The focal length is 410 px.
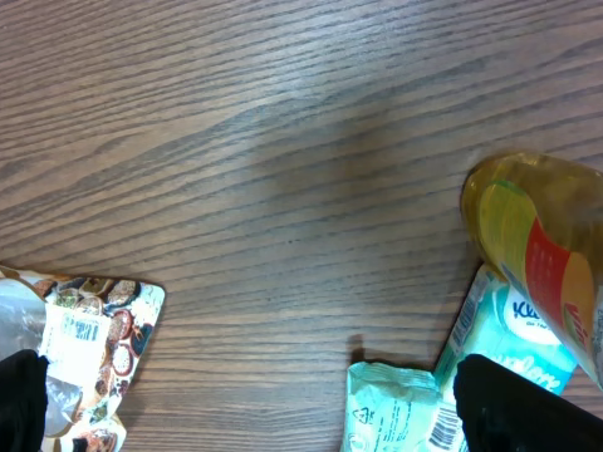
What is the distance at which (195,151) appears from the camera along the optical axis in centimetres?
22.1

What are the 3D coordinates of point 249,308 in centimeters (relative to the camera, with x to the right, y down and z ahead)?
(-3.2, 5.1, 24.8)

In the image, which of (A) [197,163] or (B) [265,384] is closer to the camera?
(A) [197,163]

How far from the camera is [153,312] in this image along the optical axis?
0.249m

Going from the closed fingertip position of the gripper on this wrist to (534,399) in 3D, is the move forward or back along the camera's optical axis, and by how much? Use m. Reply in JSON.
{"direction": "back", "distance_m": 0.020}

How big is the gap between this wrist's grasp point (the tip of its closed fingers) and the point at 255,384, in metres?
0.186

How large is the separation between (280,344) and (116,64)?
0.618ft

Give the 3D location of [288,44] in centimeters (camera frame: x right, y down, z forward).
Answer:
(-0.7, -8.9, 20.0)

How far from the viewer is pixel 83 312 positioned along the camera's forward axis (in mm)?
235

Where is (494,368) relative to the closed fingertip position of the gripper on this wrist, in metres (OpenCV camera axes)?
(0.048, -0.006, -0.008)

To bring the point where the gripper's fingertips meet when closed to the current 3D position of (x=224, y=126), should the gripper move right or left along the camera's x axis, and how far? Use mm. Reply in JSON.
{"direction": "left", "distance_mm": 32}

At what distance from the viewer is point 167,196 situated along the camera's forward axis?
0.231 m

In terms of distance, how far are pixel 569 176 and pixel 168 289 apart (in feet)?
0.691

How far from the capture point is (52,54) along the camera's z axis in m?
0.212

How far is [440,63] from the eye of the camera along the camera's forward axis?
197 mm

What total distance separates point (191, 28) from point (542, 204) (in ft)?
0.573

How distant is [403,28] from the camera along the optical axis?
0.634ft

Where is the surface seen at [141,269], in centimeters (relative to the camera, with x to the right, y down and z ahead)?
(-10.1, 2.7, 24.8)

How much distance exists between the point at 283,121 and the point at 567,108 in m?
0.132

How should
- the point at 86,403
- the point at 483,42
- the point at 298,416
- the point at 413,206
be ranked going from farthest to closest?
the point at 298,416
the point at 86,403
the point at 413,206
the point at 483,42

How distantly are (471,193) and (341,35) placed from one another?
0.098 m

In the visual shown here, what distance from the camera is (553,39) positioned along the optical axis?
19.0 centimetres

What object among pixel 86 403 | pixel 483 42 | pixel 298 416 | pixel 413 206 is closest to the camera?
pixel 483 42

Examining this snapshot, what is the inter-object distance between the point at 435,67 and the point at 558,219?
0.099 meters

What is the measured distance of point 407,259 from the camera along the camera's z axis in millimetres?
228

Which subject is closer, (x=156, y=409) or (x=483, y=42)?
(x=483, y=42)
